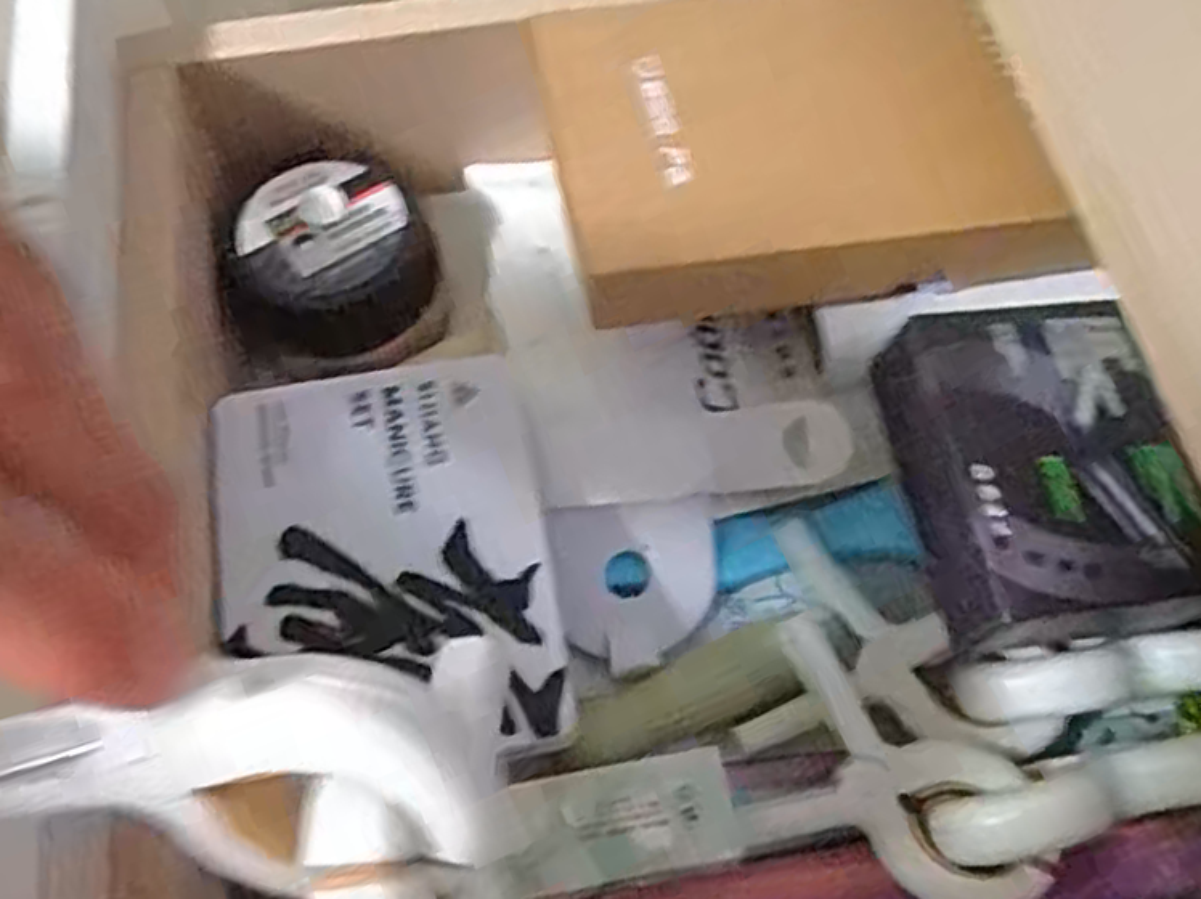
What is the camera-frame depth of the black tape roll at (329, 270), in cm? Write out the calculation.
Edge pixels: (220, 257), (438, 257)
Real size across the line of sight ≈ 7.3 cm
Size in the image = 438 - 220 = 218 px
Focal length ≈ 1080 px
Depth = focal length × real size / size in the image = 1080 × 7.3 / 218 = 36.2 cm
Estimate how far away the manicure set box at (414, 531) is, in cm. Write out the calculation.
Edge pixels: (503, 360), (505, 747)
Real size across the line of sight ≈ 10.9 cm
Size in the image = √((505 - 503)² + (747 - 360)²) = 387 px
Depth = focal length × real size / size in the image = 1080 × 10.9 / 387 = 30.4 cm
